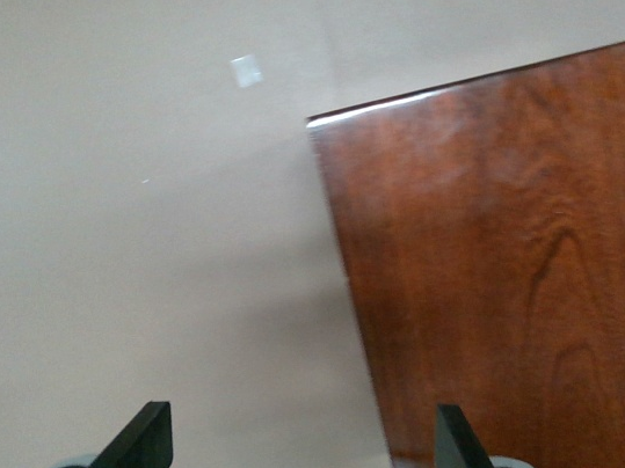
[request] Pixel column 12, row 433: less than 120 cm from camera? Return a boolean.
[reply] True
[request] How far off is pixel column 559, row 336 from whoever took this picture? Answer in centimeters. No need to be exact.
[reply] 32 cm, roughly.
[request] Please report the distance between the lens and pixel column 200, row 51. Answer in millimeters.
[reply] Pixel column 200, row 51 sits about 487 mm away.
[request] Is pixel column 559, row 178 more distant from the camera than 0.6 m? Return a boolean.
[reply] False
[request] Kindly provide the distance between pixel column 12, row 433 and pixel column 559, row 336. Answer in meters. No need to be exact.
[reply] Just about 0.65 m.
